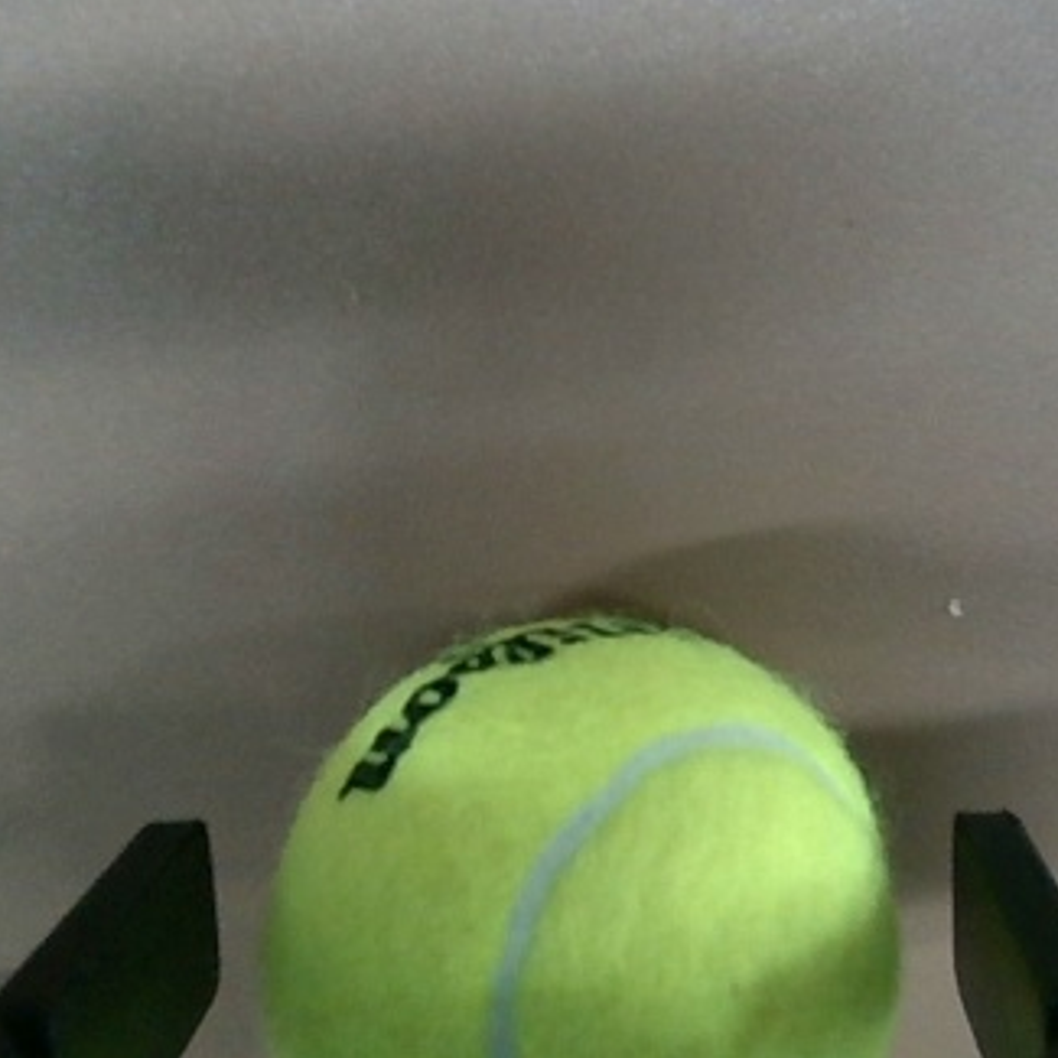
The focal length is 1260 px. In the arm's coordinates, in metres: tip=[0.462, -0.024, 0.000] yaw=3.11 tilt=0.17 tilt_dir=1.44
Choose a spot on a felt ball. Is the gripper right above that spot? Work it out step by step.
Felt ball: pixel (584, 893)
Going straight down, the gripper lands at: (588, 826)
Offset right in the picture ≈ 0.003 m
Offset up in the picture ≈ 0.024 m, after correcting for the viewing angle (in raw pixels, the point is below the landing spot)
Picture right, in the arm's axes = (cos(yaw), sin(yaw)) = (cos(3.11), sin(3.11)) = (-1.000, 0.032)
Picture up, in the arm's axes = (-sin(yaw), cos(yaw)) = (-0.032, -1.000)
Move = offset right × picture right + offset up × picture up = 0.003 × (-1.000, 0.032) + 0.024 × (-0.032, -1.000) = (-0.004, -0.024) m
Goal = tip + move = (0.462, -0.024) + (-0.004, -0.024) = (0.458, -0.048) m
Distance to move = √((-0.004)² + (-0.024)²) = 0.024 m
Lined up (within 0.02 m)? 0.024 ≥ 0.02, so no
